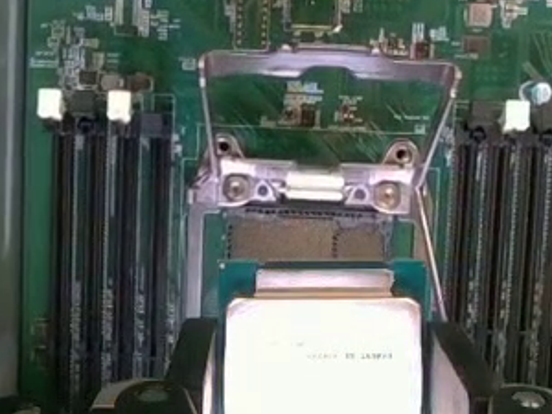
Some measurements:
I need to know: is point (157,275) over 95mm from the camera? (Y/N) Y
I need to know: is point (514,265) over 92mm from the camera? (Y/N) Y
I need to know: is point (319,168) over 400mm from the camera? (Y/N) N
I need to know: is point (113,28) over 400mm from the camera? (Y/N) N
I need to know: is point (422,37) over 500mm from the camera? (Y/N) N
